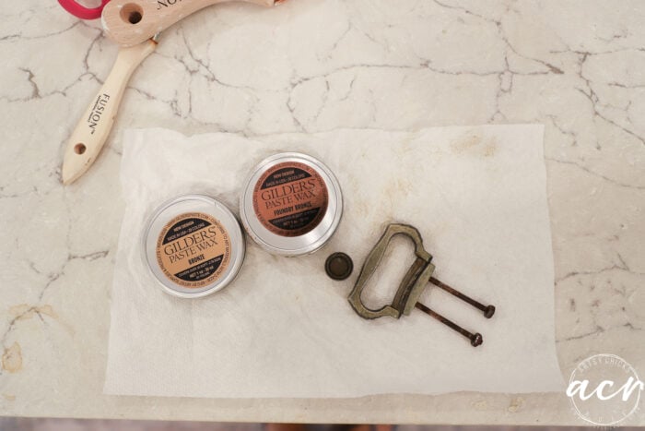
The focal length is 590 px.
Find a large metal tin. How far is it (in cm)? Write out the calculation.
Pixel: (291, 241)
Opposite edges: (240, 217), (342, 201)
Apparent size = √((342 - 240)² + (217 - 201)²) = 103 px
Real size ≈ 6.1 cm
Depth = focal length × real size / apparent size = 590 × 6.1 / 103 = 34.9 cm
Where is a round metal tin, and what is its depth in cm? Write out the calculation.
Pixel: (291, 204)
Opposite edges: (264, 249), (316, 159)
Apparent size = √((316 - 264)² + (249 - 159)²) = 104 px
Real size ≈ 6.3 cm
Depth = focal length × real size / apparent size = 590 × 6.3 / 104 = 35.7 cm
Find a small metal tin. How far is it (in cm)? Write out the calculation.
Pixel: (193, 245)
Opposite edges: (179, 197), (207, 293)
Apparent size = √((207 - 179)² + (293 - 197)²) = 100 px
Real size ≈ 6.1 cm
Depth = focal length × real size / apparent size = 590 × 6.1 / 100 = 36.0 cm
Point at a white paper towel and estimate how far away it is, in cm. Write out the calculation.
Pixel: (311, 306)
Opposite edges: (112, 299), (551, 251)
Apparent size = √((551 - 112)² + (299 - 251)²) = 442 px
Real size ≈ 27.5 cm
Depth = focal length × real size / apparent size = 590 × 27.5 / 442 = 36.7 cm
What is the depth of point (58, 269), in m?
0.38
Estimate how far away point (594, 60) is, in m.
0.38
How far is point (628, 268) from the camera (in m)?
0.37
